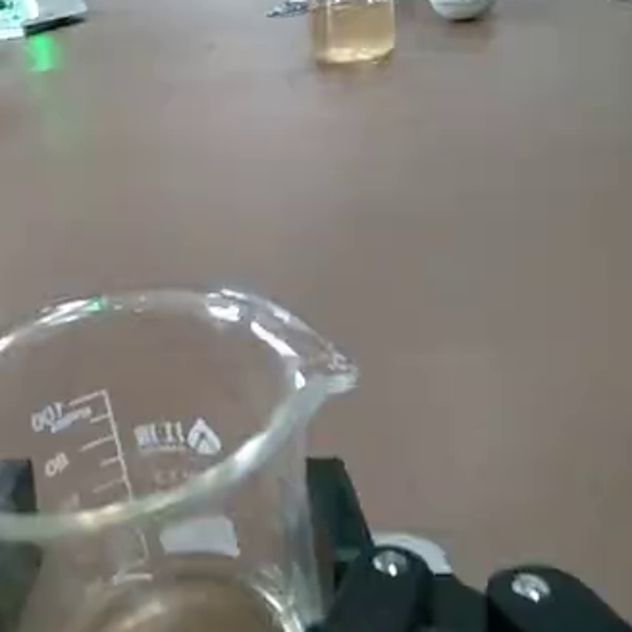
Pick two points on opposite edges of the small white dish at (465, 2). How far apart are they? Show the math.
Real size ≈ 5.6 cm
Edges: (430, 5), (494, 2)
Size in the image = √((494 - 430)² + (5 - 2)²) = 64 px
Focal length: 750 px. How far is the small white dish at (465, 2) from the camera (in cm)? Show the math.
Distance from the camera = focal length · real size / size in the image = 750 · 5.6 / 64 = 65.6 cm
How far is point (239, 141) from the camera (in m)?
0.45
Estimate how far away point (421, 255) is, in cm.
28.5
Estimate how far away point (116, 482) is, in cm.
14.6
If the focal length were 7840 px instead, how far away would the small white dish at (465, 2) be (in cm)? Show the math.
Distance from the camera = focal length · real size / size in the image = 7840 · 5.6 / 64 = 686.0 cm
